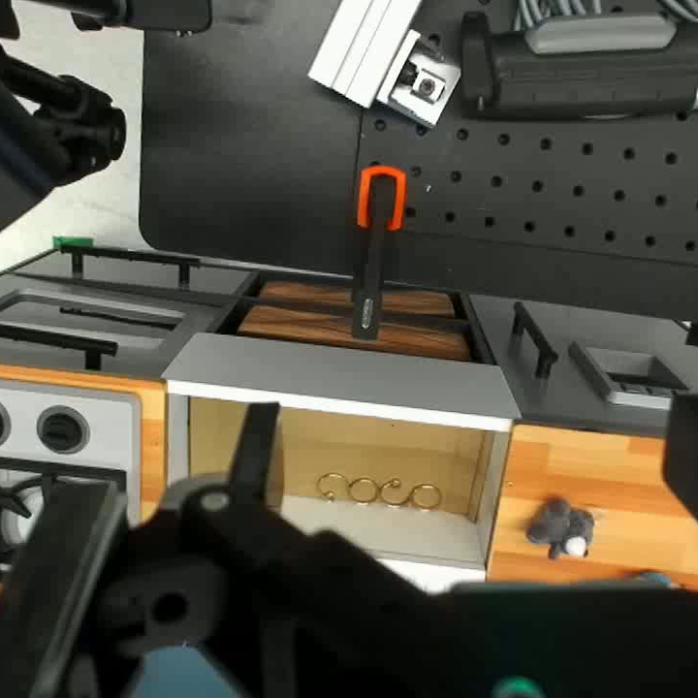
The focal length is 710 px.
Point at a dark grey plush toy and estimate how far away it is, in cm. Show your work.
Position in the image: (551, 523)
Endpoints: (533, 514), (589, 545)
Size in pixels = √((589 − 533)² + (545 − 514)²) = 64 px
Real size ≈ 5.6 cm
Depth = focal length × real size / size in pixels = 710 × 5.6 / 64 = 62.1 cm
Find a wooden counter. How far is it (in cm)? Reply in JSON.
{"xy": [584, 472], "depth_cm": 65.2}
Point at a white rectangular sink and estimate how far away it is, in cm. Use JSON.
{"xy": [341, 381], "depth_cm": 73.0}
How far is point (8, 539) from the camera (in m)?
0.709
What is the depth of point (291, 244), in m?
0.471
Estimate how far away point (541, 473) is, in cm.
65.5
